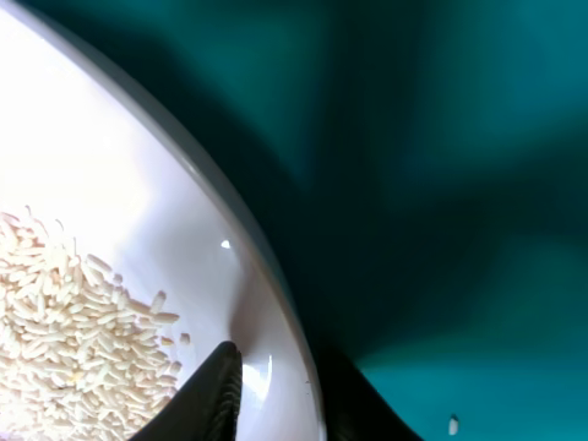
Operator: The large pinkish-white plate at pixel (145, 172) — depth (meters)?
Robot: approximately 0.075 m
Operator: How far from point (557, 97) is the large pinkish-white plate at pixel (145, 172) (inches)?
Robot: approximately 2.9 in
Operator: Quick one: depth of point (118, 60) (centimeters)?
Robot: approximately 7.3 cm
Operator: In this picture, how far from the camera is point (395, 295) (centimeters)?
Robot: approximately 8.8 cm
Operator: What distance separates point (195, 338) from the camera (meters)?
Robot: approximately 0.093 m
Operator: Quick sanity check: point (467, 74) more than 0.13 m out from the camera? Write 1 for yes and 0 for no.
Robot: 0
